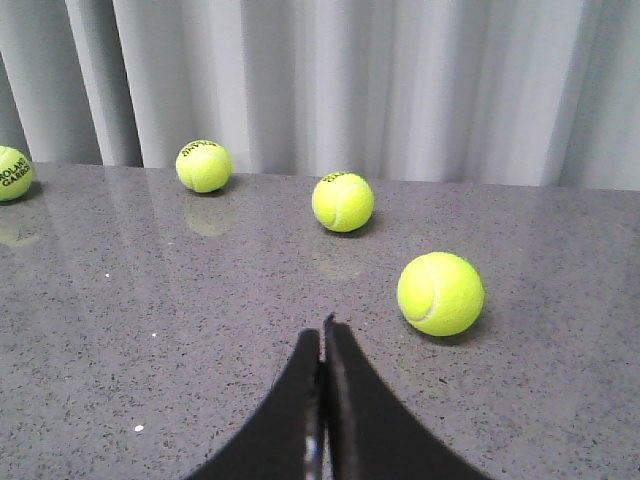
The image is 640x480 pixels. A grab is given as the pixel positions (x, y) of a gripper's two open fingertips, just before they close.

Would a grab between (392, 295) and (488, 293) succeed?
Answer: Yes

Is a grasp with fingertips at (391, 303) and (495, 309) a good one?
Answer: Yes

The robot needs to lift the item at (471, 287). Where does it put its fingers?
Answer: [[390, 297], [492, 298]]

